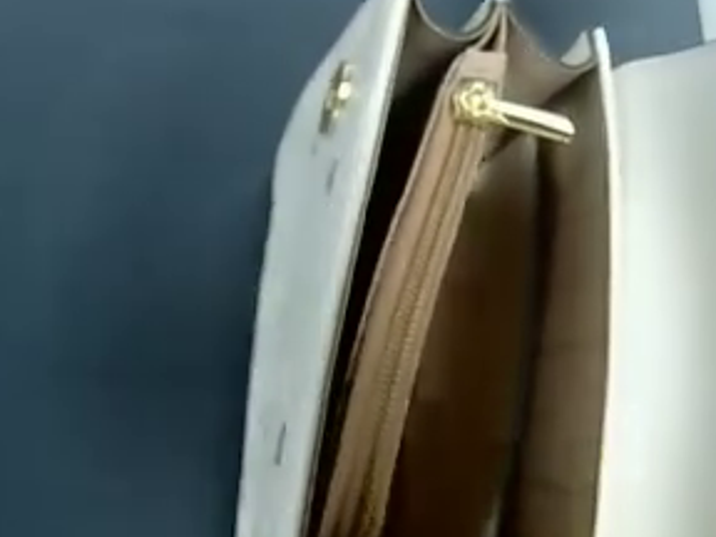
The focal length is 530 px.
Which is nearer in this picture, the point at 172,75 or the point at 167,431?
the point at 167,431

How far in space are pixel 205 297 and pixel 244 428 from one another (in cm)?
4.9

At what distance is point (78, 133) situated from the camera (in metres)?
0.182

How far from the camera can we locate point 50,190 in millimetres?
175

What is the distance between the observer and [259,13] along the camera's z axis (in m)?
0.216

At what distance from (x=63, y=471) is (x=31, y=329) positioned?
0.165 ft

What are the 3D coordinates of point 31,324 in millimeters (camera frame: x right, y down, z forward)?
(-119, 13, 164)

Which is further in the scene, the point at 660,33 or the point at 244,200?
the point at 660,33

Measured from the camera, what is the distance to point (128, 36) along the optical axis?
194 millimetres

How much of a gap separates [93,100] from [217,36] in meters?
0.058

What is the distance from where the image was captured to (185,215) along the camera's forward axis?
19.0 centimetres

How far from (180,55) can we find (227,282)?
0.099m

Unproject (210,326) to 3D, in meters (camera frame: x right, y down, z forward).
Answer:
(-0.054, 0.019, 0.185)

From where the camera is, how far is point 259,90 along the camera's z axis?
0.685ft

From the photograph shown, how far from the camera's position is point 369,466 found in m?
0.094

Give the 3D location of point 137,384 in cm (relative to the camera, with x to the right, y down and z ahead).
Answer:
(-7.9, 3.6, 17.3)

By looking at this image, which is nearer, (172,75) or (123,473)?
(123,473)

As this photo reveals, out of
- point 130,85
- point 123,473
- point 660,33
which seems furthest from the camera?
point 660,33

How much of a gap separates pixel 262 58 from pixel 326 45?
30 millimetres

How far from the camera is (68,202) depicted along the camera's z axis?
17.6 cm

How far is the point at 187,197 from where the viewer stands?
19.1 cm

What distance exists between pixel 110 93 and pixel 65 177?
0.124 feet

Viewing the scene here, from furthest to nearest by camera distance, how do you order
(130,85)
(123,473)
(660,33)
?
(660,33) → (130,85) → (123,473)
